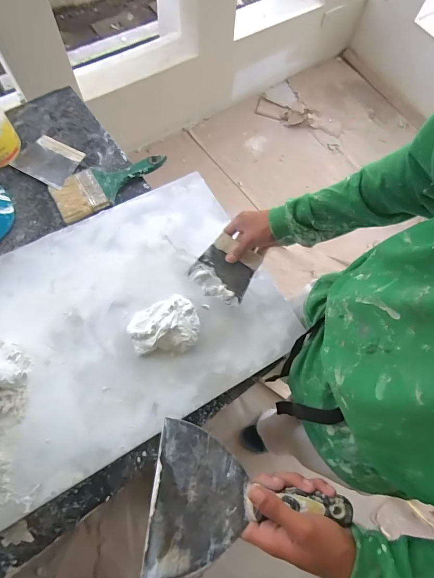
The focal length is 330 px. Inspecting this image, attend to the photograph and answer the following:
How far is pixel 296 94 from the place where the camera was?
6.278 feet

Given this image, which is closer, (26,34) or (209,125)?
(26,34)

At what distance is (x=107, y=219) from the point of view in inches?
25.44

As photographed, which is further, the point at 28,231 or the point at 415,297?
the point at 28,231

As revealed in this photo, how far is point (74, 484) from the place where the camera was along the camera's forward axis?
19.39 inches

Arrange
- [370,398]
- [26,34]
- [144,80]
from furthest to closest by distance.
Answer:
[144,80] > [26,34] > [370,398]

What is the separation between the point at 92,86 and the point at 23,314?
4.637 ft

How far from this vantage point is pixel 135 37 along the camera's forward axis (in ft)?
6.535

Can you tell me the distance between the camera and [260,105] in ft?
6.131

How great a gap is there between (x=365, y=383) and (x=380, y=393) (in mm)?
25

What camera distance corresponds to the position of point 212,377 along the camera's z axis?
0.556 m

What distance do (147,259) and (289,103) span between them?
1.694m

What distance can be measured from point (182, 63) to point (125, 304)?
1321mm

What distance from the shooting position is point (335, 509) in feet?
1.148

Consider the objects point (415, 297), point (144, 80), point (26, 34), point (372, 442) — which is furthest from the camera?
point (144, 80)

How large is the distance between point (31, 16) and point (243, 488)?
56.06 inches

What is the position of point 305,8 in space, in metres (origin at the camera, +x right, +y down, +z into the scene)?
(0.441, -1.408, 1.666)

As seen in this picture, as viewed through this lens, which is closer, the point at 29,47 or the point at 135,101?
the point at 29,47

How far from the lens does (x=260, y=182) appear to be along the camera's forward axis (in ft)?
5.732

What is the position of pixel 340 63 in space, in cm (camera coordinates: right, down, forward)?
(71.6, -131.2, 193.6)

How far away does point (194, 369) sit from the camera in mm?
557

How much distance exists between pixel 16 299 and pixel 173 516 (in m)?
0.443

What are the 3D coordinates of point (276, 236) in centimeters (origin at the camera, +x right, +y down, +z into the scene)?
(9.0, -7.9, 50.0)
